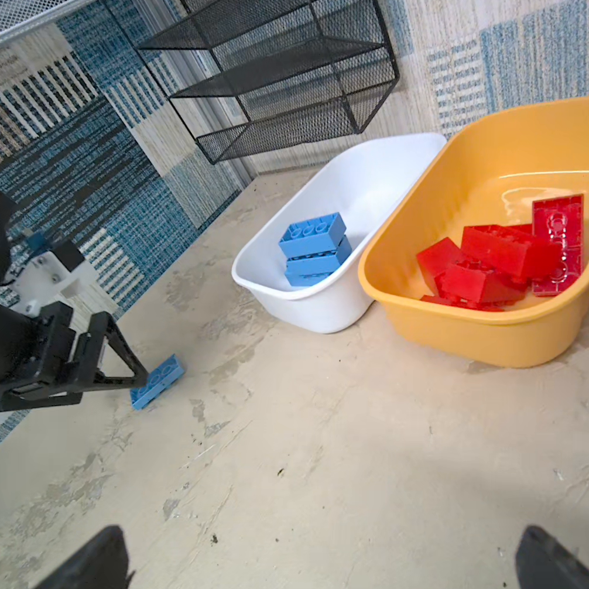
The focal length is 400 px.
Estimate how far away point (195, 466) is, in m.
0.351
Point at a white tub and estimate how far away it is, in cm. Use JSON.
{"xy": [362, 183], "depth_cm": 51.4}
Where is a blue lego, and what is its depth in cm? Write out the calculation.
Pixel: (167, 373)
Edges: (132, 402), (180, 362)
Span in pixels = sqrt((180 - 132)^2 + (402 - 362)^2) = 62 px
Physical span ≈ 6.8 cm
Depth = focal length * physical span / span in pixels = 400 * 6.8 / 62 = 43.9 cm
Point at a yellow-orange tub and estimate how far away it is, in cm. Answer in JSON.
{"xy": [569, 147], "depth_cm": 36.1}
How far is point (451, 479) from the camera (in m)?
0.247
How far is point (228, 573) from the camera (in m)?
0.272
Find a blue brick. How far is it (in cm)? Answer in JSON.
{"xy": [319, 264], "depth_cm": 40.3}
